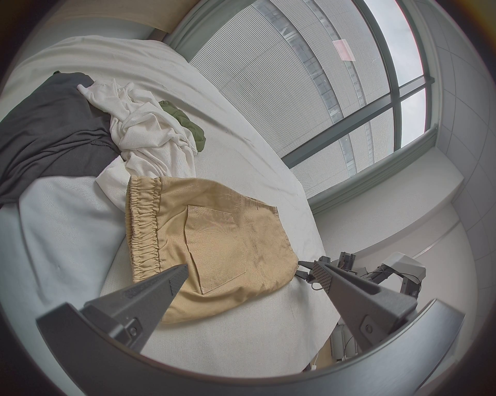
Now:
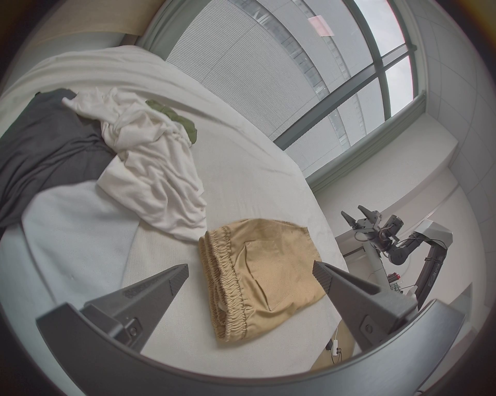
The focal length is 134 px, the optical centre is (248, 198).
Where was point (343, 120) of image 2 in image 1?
[353, 146]
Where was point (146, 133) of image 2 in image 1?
[152, 137]
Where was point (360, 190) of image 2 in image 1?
[361, 218]
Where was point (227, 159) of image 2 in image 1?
[231, 172]
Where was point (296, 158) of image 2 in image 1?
[301, 177]
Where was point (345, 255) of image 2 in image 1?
hidden
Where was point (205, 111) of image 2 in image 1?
[218, 119]
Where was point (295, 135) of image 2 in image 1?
[303, 155]
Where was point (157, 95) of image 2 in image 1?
[173, 96]
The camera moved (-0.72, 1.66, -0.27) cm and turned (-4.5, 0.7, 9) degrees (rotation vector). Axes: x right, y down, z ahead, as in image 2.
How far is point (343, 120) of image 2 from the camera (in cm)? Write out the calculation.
Match in image 1: (353, 146)
Lens distortion: too large to triangulate
Depth ≈ 123.1 cm
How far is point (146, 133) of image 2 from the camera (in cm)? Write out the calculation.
Match in image 1: (152, 137)
Lens distortion: too large to triangulate
Depth ≈ 15.2 cm
